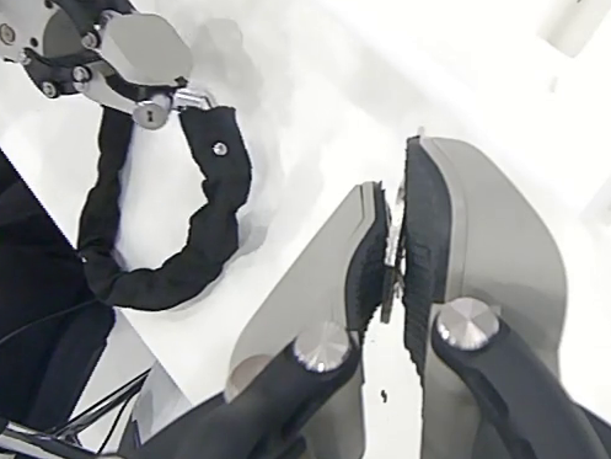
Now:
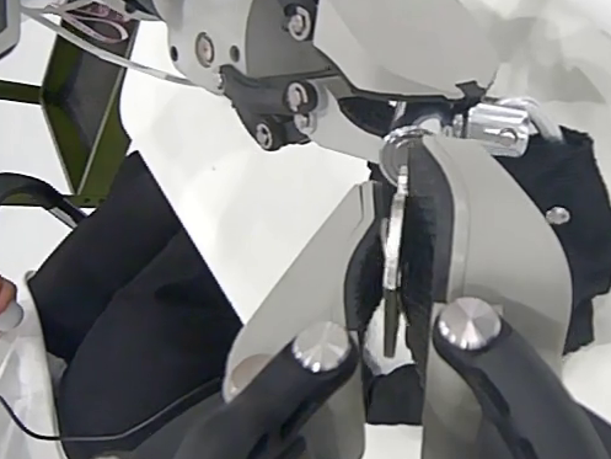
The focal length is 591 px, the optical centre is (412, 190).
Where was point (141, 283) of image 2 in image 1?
out of view
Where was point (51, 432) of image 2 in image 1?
out of view
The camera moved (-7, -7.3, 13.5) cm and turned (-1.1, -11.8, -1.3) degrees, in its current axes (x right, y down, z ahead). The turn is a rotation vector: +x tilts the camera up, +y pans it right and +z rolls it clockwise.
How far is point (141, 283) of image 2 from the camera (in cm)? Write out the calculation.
Match in image 1: out of view, so can't triangulate
Depth by eye ≈ 60.4 cm
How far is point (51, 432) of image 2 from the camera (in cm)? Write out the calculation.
Match in image 1: out of view, so can't triangulate
Depth by eye ≈ 62.7 cm
